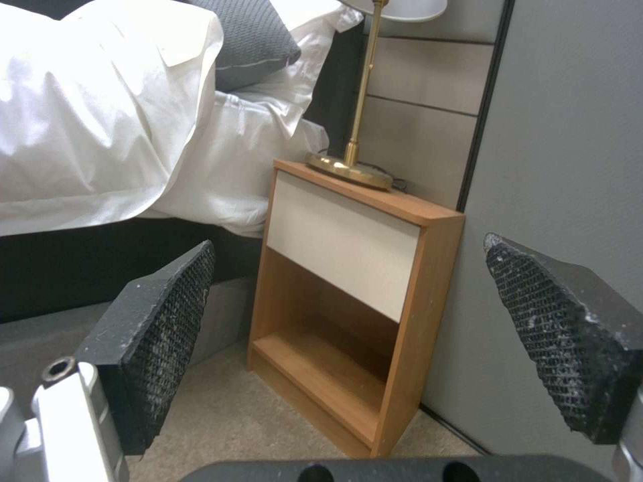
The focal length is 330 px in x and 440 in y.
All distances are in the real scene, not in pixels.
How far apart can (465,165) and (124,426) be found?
85.8cm

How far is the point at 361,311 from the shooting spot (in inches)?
40.00

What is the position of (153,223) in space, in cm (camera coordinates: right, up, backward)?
(-34.8, 2.5, -66.6)

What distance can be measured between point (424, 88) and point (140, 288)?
896 mm

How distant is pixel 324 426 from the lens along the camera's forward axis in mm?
747

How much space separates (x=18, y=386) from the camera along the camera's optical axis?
525 mm

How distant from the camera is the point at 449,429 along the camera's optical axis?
859 millimetres

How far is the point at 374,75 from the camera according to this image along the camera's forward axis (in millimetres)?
957

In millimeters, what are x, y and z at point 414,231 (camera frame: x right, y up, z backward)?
(168, 12, -594)

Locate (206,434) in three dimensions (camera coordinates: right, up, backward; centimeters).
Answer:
(-24.4, -30.7, -67.8)

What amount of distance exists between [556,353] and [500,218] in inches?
30.06

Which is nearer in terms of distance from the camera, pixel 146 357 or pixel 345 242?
pixel 146 357

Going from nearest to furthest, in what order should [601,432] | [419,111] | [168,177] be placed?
[601,432] → [168,177] → [419,111]

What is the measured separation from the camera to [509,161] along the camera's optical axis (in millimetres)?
746

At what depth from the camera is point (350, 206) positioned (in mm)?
667

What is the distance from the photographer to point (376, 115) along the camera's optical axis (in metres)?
0.952

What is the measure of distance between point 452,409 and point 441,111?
583 mm

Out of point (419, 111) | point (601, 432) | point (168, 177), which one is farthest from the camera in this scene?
point (419, 111)

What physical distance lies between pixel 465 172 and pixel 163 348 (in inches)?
32.85

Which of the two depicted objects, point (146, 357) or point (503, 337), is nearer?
point (146, 357)

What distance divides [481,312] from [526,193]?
232 mm

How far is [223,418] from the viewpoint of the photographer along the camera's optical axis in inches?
28.29

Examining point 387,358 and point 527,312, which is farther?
point 387,358
